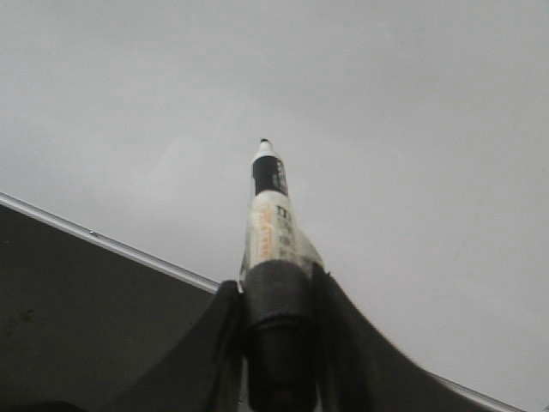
(1) What's the camera depth reading for the spot at pixel (207, 42)? Answer in inches.
Solution: 13.2 inches, roughly.
(2) Determine the distance from the spot at pixel (406, 31) to the spot at pixel (254, 305). Answer in inches.
Solution: I get 10.2 inches.
(3) farther from camera: the spot at pixel (214, 299) or the spot at pixel (431, 184)?
Solution: Farther: the spot at pixel (431, 184)
